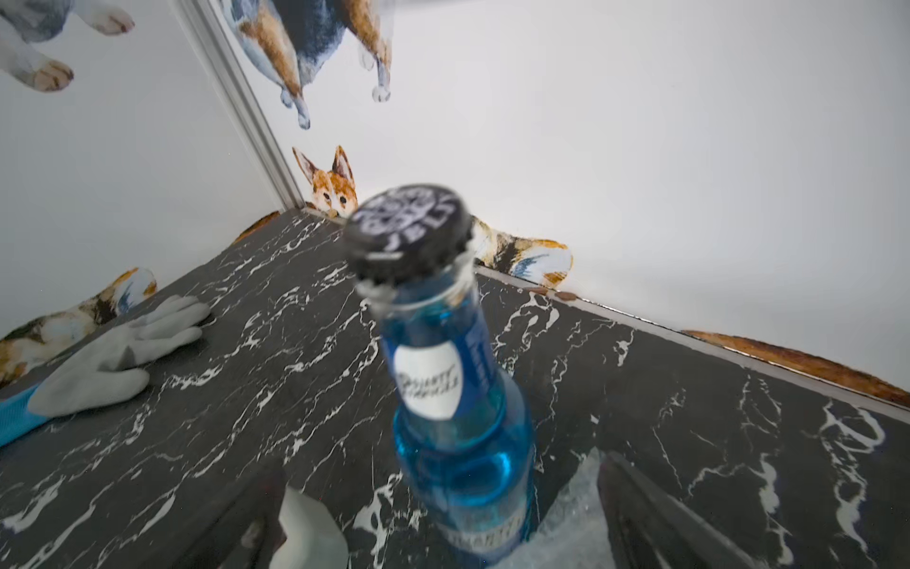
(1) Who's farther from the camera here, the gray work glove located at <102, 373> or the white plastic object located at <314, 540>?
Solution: Looks like the gray work glove.
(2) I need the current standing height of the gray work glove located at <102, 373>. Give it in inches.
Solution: It stands 0.9 in high.
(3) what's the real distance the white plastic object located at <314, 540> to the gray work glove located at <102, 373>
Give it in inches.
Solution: I get 13.5 in.
